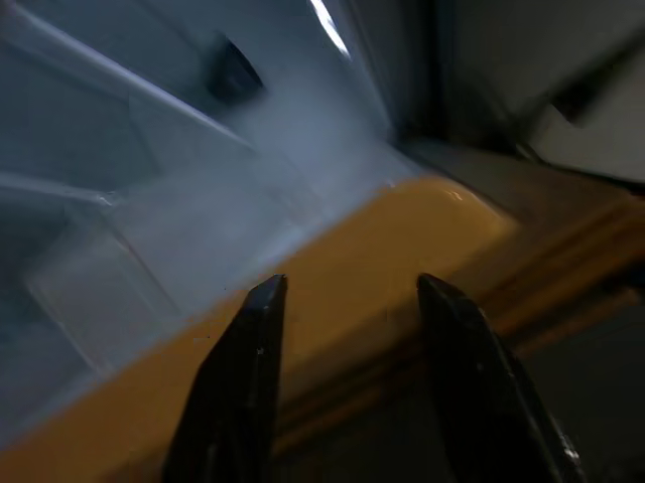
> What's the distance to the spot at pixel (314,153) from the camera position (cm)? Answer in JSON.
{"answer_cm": 82.8}
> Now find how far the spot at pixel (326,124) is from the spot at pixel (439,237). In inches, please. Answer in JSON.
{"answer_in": 28.6}
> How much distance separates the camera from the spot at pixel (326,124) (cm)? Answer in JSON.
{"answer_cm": 81.4}
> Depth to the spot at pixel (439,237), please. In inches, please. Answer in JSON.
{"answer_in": 4.9}
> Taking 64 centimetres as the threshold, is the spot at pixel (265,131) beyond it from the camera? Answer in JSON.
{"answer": true}
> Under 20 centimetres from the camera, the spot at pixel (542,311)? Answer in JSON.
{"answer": true}
